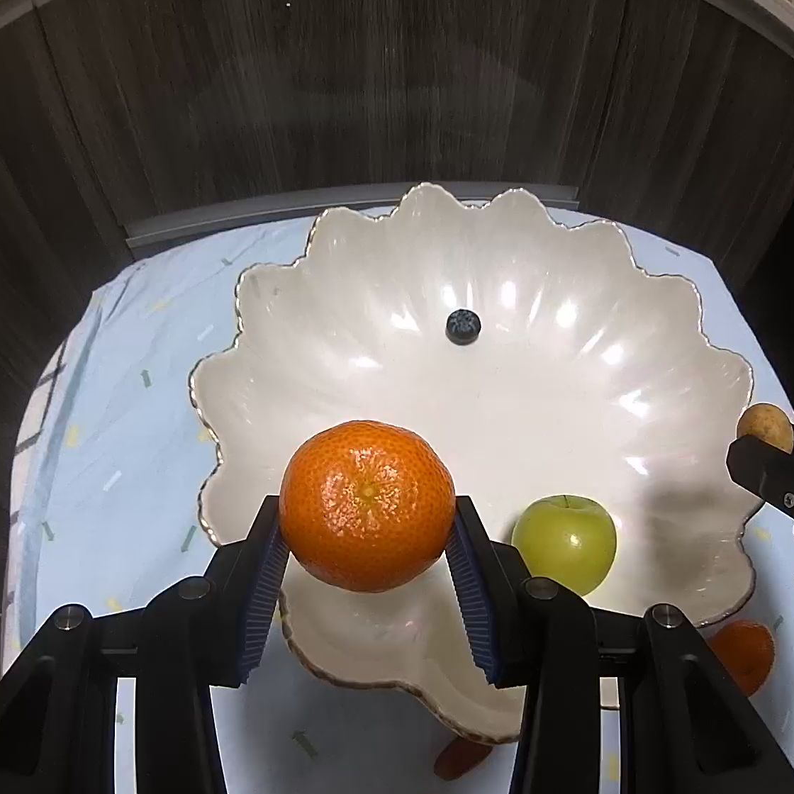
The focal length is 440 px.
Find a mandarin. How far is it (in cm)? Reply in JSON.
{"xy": [365, 517], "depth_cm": 9.3}
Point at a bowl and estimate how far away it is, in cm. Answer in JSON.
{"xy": [593, 386], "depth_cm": 24.5}
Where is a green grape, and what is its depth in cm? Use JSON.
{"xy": [566, 536], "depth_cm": 15.6}
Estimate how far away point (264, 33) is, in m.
0.294
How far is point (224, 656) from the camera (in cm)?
6.1
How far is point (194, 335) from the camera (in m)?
0.279
